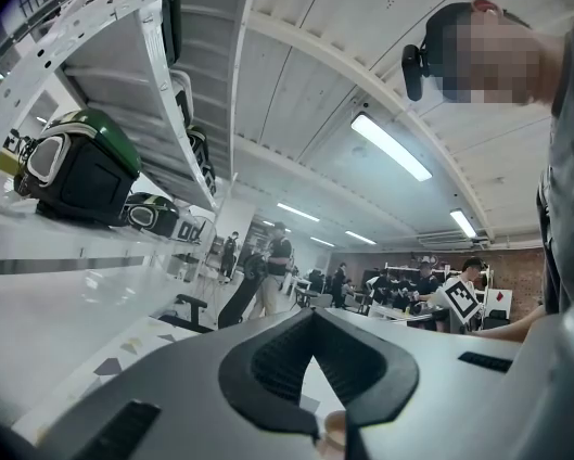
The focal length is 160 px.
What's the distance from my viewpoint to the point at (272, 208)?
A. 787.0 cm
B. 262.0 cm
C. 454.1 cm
C. 454.1 cm
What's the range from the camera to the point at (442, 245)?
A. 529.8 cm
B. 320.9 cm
B. 320.9 cm
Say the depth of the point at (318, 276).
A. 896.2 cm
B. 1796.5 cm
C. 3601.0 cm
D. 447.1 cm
D. 447.1 cm
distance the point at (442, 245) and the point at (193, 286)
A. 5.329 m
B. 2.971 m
A. 5.329 m
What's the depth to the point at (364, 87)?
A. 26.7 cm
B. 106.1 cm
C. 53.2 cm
B. 106.1 cm
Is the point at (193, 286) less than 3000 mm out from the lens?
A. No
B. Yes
B. Yes
